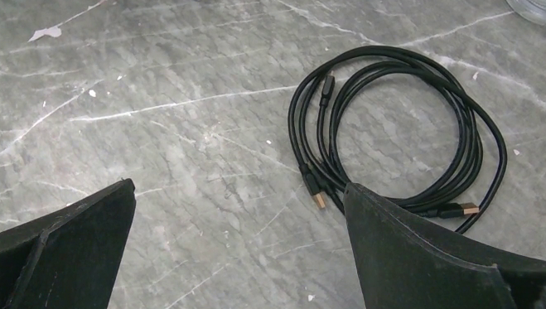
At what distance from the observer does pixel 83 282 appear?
0.103 m

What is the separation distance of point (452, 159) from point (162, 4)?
309mm

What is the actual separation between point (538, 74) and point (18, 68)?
0.493 m

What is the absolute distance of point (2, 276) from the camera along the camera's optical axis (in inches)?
2.73

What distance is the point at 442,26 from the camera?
1.155ft

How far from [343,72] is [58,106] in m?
0.268

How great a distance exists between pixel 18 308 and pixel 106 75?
0.973ft

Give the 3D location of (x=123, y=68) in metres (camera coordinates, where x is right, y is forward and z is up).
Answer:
(-0.143, 0.332, 0.082)

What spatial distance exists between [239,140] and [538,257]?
26.8 cm

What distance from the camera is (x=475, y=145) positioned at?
0.316 meters

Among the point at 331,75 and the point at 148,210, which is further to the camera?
the point at 331,75

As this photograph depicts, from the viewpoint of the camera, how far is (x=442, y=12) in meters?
0.356

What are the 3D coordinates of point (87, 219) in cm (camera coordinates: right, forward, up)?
(-5.6, 10.5, -2.0)

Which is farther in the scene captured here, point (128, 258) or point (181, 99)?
point (181, 99)

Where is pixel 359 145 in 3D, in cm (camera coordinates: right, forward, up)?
(7.7, 32.5, 0.8)

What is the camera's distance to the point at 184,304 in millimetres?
291

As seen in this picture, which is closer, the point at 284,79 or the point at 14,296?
the point at 14,296

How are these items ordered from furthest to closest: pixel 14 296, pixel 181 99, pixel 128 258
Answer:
pixel 181 99 > pixel 128 258 > pixel 14 296

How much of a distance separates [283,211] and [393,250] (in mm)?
213

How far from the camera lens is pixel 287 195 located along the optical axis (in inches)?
12.32

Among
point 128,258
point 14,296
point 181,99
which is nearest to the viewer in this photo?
point 14,296

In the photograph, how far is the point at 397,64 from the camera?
0.337m

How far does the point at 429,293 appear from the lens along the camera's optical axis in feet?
0.264
